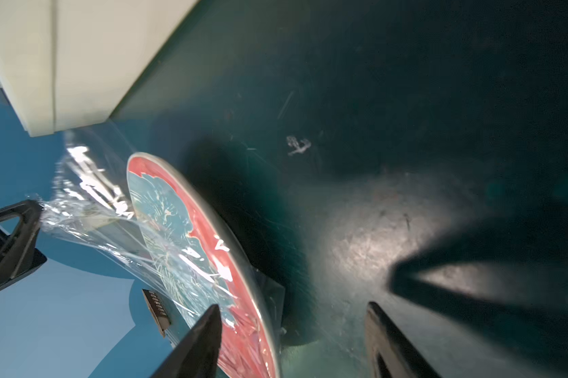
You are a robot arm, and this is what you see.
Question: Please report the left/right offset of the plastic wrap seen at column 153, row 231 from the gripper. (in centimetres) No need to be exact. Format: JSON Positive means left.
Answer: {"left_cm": 14}

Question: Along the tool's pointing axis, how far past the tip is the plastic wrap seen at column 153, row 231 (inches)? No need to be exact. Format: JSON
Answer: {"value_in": 5}

